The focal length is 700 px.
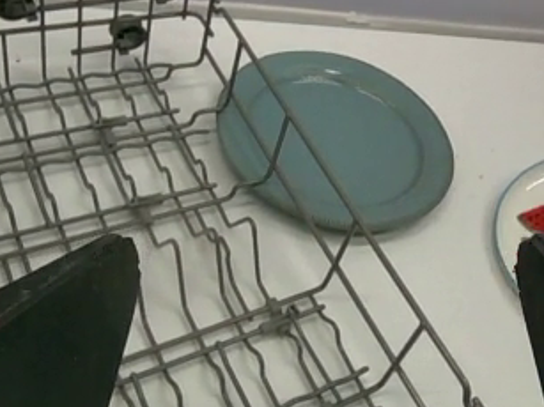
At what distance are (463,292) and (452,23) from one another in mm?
389

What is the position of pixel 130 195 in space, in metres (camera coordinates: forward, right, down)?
(0.545, -0.106, -0.007)

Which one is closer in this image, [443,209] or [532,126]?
[443,209]

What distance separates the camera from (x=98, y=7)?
67.4 centimetres

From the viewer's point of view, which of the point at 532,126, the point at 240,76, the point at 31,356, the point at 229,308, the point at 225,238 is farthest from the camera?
the point at 532,126

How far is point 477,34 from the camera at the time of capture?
810 mm

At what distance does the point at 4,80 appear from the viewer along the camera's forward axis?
593 mm

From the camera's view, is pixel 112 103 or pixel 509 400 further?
pixel 112 103

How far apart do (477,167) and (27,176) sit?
395 millimetres

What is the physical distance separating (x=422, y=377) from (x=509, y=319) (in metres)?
0.101

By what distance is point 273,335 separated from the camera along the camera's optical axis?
1.618ft

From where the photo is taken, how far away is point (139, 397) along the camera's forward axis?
17.36 inches

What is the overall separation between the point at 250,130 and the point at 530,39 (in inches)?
17.97

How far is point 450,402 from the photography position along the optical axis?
490mm

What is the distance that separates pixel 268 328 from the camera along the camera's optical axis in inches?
19.23

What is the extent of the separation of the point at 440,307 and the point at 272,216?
15.2cm

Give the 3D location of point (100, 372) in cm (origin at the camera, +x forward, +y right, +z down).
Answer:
(13.6, -3.2, 3.1)

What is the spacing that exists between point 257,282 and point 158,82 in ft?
0.724

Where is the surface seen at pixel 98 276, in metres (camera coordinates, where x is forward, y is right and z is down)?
(0.134, -0.032, 0.013)

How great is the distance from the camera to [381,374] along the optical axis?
494mm

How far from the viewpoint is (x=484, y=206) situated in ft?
2.039

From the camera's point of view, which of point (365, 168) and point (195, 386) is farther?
point (365, 168)

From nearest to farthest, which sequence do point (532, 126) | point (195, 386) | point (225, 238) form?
point (195, 386), point (225, 238), point (532, 126)
